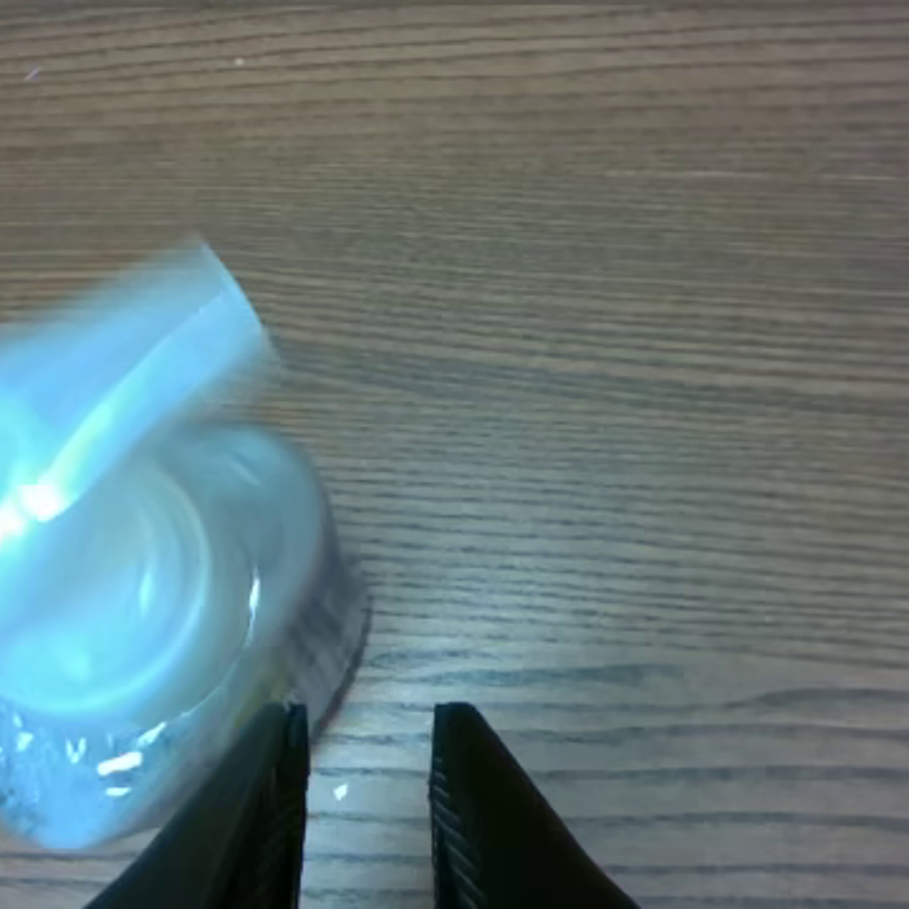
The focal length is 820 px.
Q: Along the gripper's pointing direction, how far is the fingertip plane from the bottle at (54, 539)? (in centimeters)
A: 4.1 cm
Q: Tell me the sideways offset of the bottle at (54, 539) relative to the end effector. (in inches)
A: 1.9 in to the left
